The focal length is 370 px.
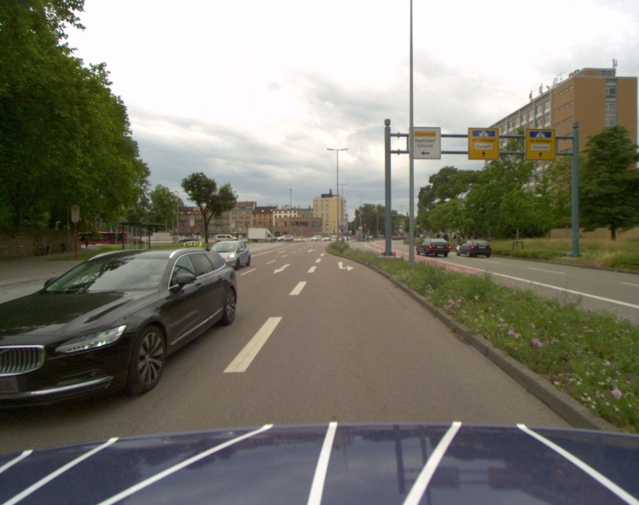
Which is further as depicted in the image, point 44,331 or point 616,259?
point 616,259

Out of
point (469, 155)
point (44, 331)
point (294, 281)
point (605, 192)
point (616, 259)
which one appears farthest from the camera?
point (605, 192)

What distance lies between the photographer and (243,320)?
7.81 meters

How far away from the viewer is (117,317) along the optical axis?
3.87 m

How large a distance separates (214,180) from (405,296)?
167ft

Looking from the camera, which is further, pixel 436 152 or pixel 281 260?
pixel 281 260

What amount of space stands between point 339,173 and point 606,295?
37.6m

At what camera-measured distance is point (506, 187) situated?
156ft

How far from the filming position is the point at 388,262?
1898 cm

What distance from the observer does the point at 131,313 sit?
4141 millimetres

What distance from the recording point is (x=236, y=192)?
59840 mm

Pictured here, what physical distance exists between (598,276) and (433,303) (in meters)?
12.0

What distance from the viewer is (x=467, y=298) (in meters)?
7.12

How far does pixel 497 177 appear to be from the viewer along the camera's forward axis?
54.3 m

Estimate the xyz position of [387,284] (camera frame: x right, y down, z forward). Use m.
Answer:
(2.28, 1.08, 12.29)

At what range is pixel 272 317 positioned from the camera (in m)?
7.94

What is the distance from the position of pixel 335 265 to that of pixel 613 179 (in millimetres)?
28035

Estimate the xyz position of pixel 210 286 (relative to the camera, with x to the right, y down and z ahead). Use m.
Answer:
(-1.79, 0.55, 6.15)

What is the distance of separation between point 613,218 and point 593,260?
17948 millimetres

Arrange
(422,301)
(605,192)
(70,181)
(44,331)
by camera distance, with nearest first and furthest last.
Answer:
(44,331)
(422,301)
(70,181)
(605,192)

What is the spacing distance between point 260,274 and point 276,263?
5.89 metres

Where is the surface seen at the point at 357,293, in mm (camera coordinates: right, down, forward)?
(1109, 1180, 10645)

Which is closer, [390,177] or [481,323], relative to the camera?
[481,323]
